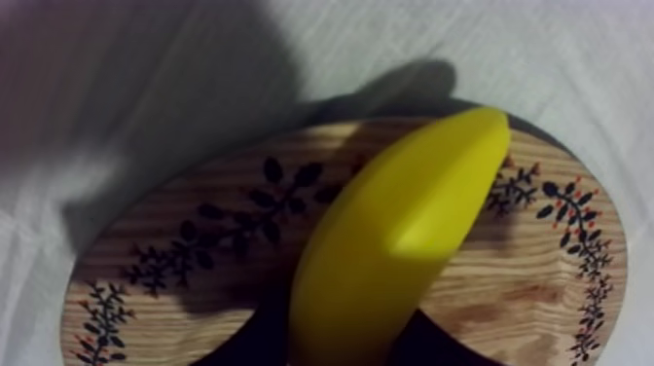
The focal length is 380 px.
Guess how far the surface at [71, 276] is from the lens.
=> About 127 mm
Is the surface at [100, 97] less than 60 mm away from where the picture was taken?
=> No
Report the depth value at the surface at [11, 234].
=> About 118 mm
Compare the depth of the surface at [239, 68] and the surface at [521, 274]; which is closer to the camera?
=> The surface at [239, 68]
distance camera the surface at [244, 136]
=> About 115 mm
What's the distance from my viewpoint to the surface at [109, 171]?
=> About 114 mm
